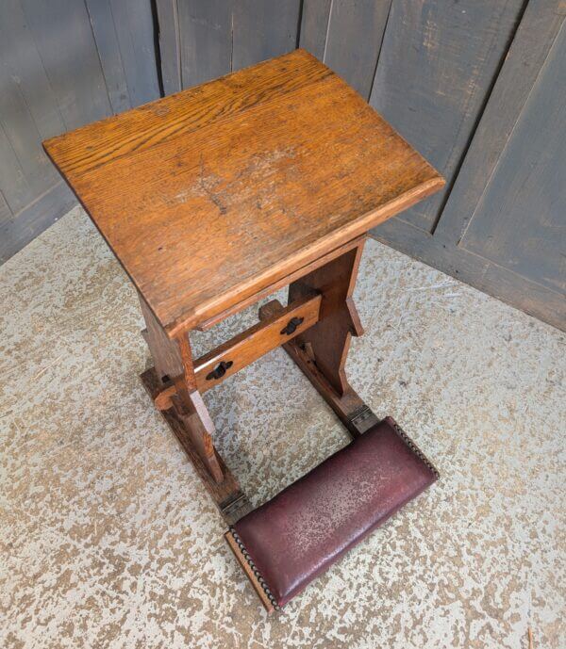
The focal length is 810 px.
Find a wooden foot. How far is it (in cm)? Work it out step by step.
Position in the image: (216, 490)
Opposite edges: (144, 373), (241, 516)
Apparent size = √((241 − 144)² + (516 − 373)²) = 173 px
Real size ≈ 37.1 cm
Depth = focal length × real size ÷ apparent size = 810 × 37.1 ÷ 173 = 173.7 cm
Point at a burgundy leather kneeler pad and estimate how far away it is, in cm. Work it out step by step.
Position in the image: (332, 510)
Opposite edges: (255, 570), (415, 446)
Apparent size = √((415 − 255)² + (570 − 446)²) = 202 px
Real size ≈ 41.4 cm
Depth = focal length × real size ÷ apparent size = 810 × 41.4 ÷ 202 = 166.0 cm
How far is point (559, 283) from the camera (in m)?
2.017
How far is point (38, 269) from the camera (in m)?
2.126
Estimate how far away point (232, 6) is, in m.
1.951
